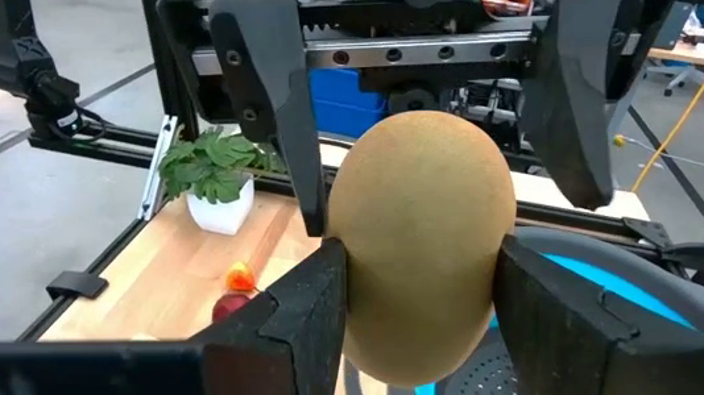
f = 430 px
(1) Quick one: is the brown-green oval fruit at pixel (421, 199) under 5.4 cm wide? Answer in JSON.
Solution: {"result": true}
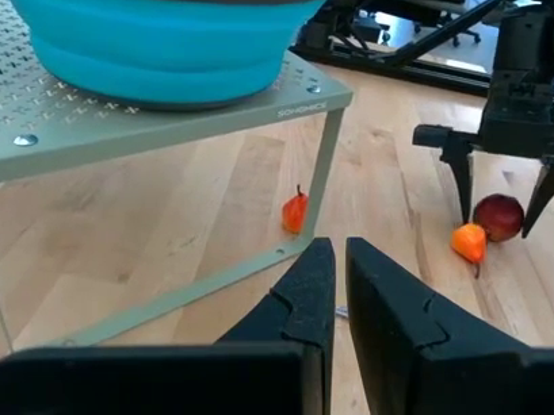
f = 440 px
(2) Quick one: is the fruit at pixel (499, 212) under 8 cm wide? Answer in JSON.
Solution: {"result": true}
